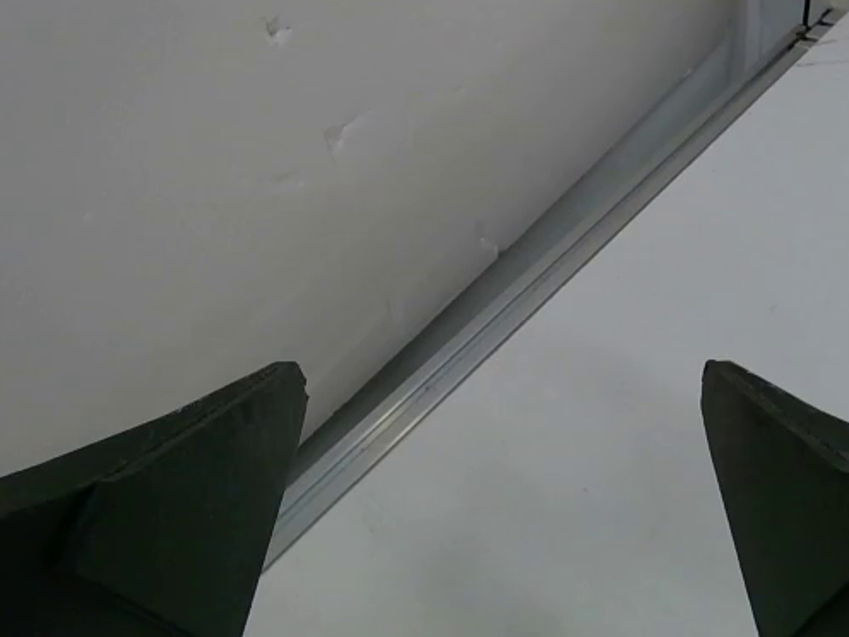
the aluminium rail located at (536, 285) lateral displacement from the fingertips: Right by 14 mm.
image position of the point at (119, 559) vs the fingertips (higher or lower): Lower.
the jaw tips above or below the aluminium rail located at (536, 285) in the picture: Below.
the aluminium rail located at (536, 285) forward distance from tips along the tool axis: 175 mm.
